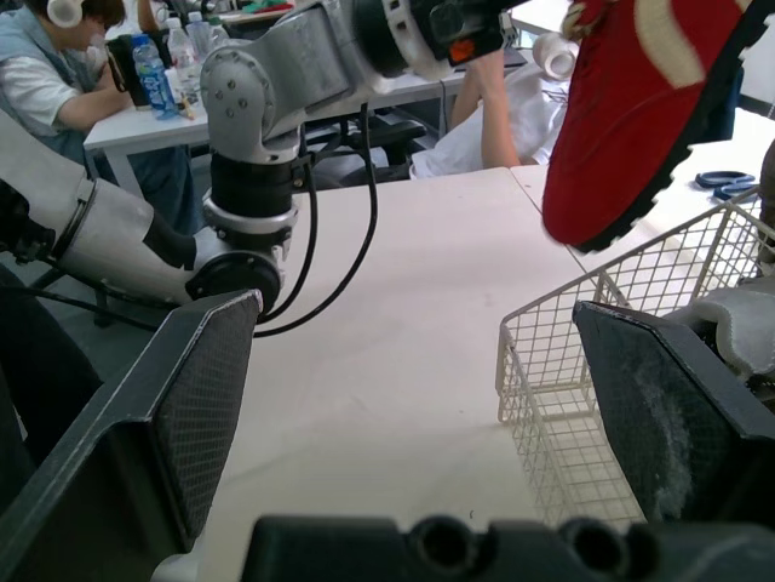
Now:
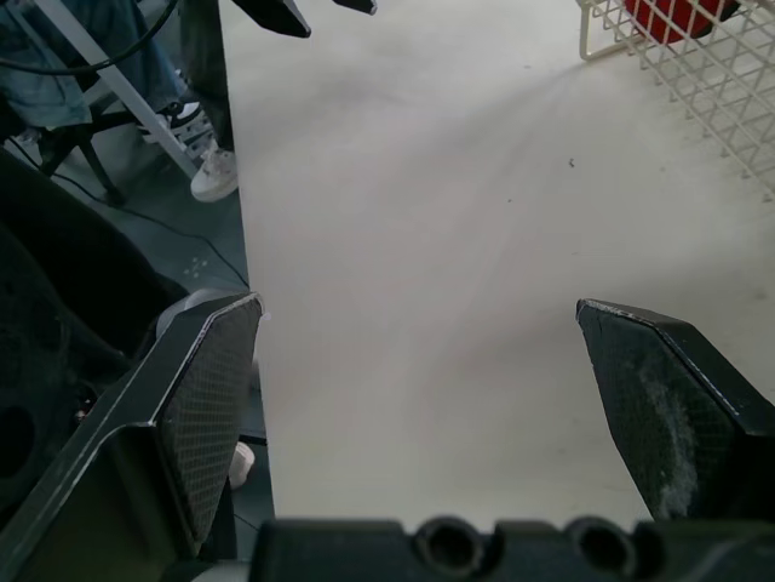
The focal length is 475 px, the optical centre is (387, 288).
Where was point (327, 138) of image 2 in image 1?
[306, 420]
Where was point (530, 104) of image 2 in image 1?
[456, 447]
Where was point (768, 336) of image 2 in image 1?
out of view
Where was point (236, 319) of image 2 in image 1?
on the gripper
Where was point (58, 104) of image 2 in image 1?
hidden
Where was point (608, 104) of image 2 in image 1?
[507, 468]
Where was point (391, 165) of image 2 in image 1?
[346, 464]
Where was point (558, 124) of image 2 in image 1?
[471, 472]
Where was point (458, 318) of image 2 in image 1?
out of view
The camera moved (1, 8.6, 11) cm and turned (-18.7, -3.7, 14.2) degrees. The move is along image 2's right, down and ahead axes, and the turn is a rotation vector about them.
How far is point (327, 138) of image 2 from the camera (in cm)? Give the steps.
In image 1: (306, 420)
Lens distortion: small
Without the rotation = (306, 420) rotated by (18.7, 3.7, -14.2) degrees = (354, 274)
Parallax in y = 274 - 138 = 136 px
Pixels from centre = 274 - 288 = -14 px
Depth = (focal length × move down - pixels from centre × move ahead) / parallax = (475 × 8.6 - (-14) × 11) / 136 = (4085 - (-154)) / 136 = 4239 / 136 = 31.2 cm
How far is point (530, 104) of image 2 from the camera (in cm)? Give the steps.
In image 1: (456, 447)
Lens distortion: small
Without the rotation = (456, 447) rotated by (18.7, 3.7, -14.2) degrees = (501, 264)
Parallax in y = 264 - 104 = 160 px
Pixels from centre = 264 - 288 = -24 px
Depth = (focal length × move down - pixels from centre × move ahead) / parallax = (475 × 8.6 - (-24) × 11) / 160 = (4085 - (-264)) / 160 = 4349 / 160 = 27.2 cm
